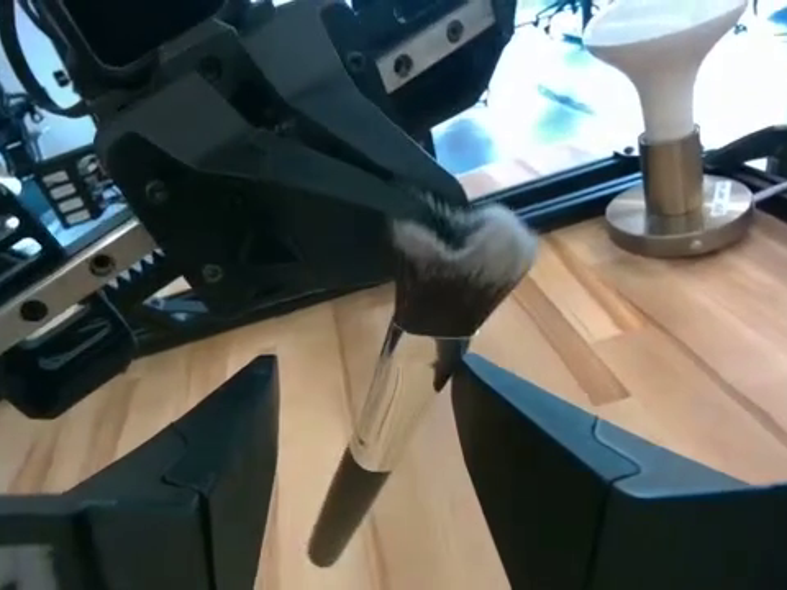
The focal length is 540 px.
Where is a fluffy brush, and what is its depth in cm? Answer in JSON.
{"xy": [464, 248], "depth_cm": 8.6}
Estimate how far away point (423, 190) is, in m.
0.092
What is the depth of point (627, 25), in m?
0.349
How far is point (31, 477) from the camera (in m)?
0.410
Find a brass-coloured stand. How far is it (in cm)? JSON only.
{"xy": [682, 215], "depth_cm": 40.0}
